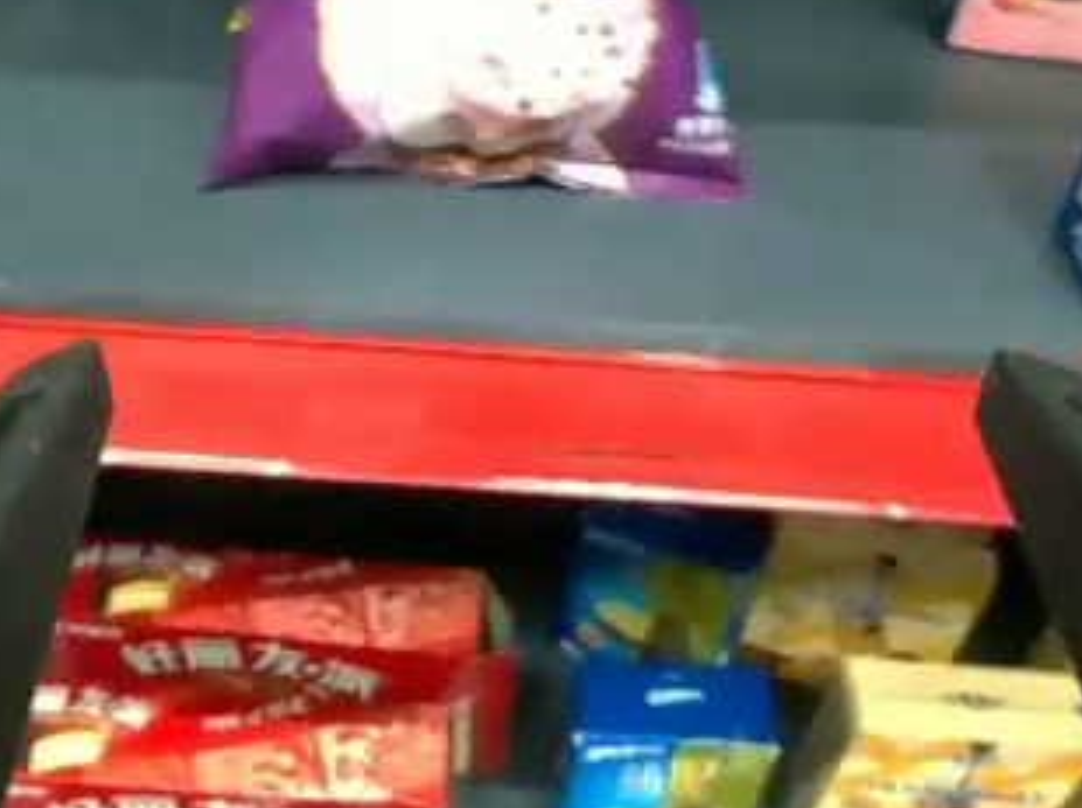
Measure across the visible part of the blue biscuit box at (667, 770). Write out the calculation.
Real size ≈ 9.9 cm
Edge pixels: (569, 766), (769, 775)
Size in the image = sqrt((769 - 569)^2 + (775 - 766)^2) = 200 px
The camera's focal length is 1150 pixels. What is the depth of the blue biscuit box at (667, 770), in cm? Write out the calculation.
Depth = focal length * real size / size in the image = 1150 * 9.9 / 200 = 56.9 cm
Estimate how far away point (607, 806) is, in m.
0.590
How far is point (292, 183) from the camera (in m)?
0.357
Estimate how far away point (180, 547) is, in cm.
62.8
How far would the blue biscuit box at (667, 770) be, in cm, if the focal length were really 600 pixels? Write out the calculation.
Depth = focal length * real size / size in the image = 600 * 9.9 / 200 = 29.7 cm
